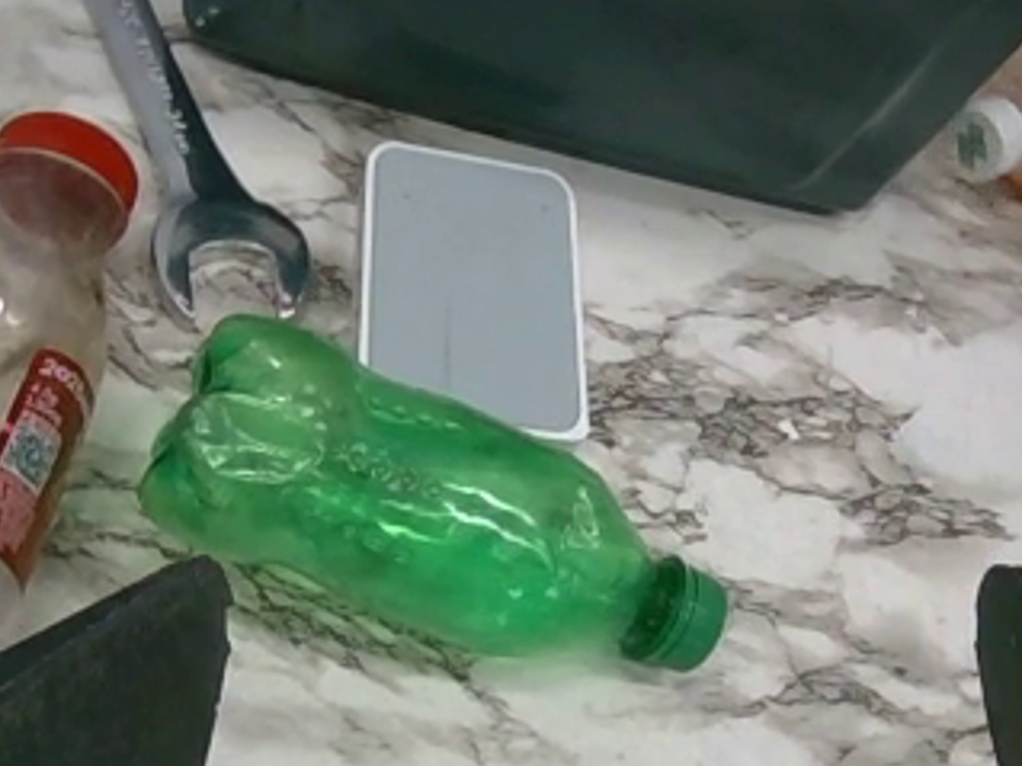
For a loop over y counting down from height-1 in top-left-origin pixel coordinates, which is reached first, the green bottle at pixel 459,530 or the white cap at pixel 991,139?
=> The green bottle.
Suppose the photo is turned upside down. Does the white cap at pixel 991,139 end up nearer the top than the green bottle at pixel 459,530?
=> No.
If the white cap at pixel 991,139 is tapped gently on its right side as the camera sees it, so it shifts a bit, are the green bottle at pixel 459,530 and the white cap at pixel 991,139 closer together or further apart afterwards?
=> Closer together.
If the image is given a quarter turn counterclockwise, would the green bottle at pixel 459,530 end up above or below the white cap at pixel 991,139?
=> Below.
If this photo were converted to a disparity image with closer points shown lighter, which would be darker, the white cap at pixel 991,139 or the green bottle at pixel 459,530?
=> The white cap.
